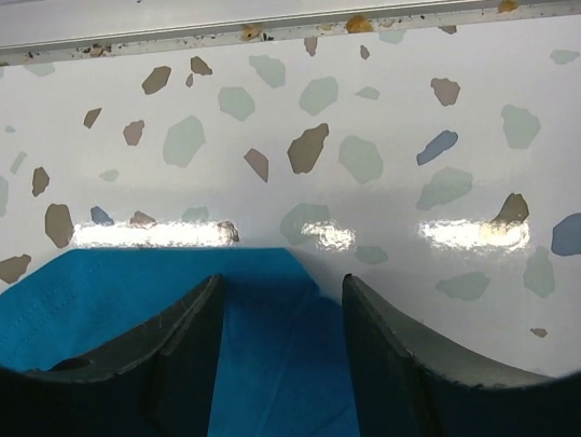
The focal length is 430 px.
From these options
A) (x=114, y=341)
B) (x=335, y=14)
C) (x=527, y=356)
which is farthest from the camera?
(x=335, y=14)

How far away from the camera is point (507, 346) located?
14.7 cm

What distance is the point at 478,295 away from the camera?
0.149m

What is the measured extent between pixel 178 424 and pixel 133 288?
0.084 meters

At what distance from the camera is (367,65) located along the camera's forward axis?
15.7 cm

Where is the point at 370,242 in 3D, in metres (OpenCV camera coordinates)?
(0.029, 0.009, 0.156)

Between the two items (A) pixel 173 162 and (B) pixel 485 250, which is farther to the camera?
(A) pixel 173 162

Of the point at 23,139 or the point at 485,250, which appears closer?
the point at 485,250

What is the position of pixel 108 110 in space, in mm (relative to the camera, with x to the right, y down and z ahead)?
(-75, -44, 175)

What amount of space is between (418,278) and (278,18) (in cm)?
11.5

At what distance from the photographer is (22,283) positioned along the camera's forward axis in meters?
0.162

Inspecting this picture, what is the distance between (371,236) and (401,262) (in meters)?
0.014

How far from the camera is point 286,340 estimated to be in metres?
0.157

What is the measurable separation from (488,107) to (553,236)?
50 mm

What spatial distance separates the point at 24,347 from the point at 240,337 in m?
0.085

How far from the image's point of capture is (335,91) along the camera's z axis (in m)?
0.158

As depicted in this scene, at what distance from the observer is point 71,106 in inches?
7.03

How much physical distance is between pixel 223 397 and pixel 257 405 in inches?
0.53

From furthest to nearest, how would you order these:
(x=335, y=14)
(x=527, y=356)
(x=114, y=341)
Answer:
(x=335, y=14), (x=527, y=356), (x=114, y=341)

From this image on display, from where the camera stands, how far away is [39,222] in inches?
7.12

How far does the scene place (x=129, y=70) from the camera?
173 mm

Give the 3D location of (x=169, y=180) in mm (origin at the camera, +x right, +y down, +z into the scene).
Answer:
(-48, -15, 170)
